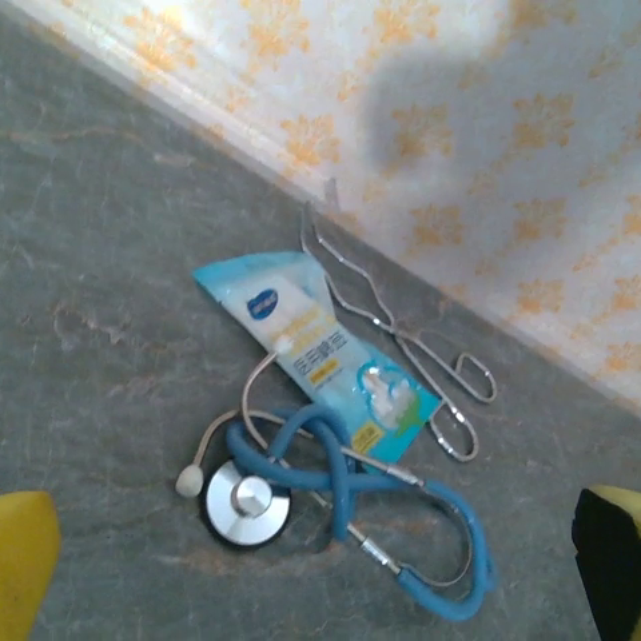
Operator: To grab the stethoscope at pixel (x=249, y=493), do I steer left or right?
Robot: Left
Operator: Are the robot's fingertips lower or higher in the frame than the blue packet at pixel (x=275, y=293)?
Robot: Lower
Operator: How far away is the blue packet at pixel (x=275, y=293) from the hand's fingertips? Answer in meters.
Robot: 0.254 m
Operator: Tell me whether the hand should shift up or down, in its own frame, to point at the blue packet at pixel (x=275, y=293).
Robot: Down
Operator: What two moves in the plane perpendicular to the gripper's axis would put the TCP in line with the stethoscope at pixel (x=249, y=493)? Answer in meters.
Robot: Left 0.031 m / down 0.113 m
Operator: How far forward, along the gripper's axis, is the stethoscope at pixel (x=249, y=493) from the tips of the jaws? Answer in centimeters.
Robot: 12.2 cm
